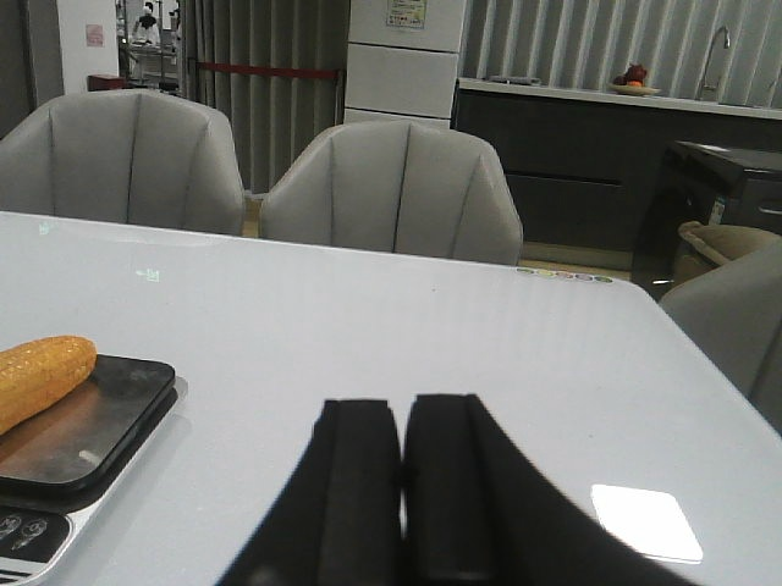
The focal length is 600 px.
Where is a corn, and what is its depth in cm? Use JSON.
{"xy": [42, 369], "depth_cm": 37.8}
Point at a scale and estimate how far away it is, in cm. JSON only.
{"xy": [64, 458], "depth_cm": 34.9}
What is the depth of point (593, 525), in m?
0.07
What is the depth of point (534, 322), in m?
0.70
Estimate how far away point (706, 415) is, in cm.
53.7
